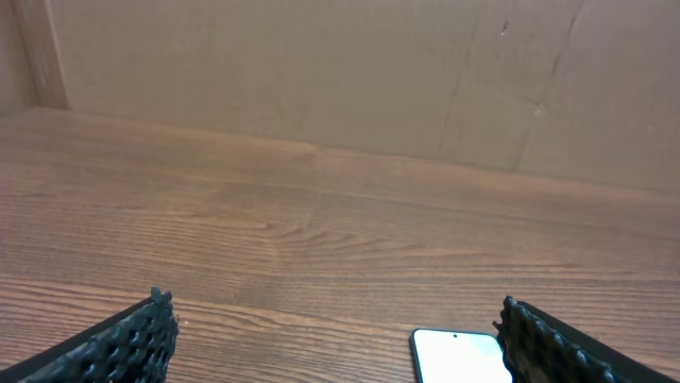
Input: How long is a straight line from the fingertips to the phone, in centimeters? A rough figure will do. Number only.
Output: 23
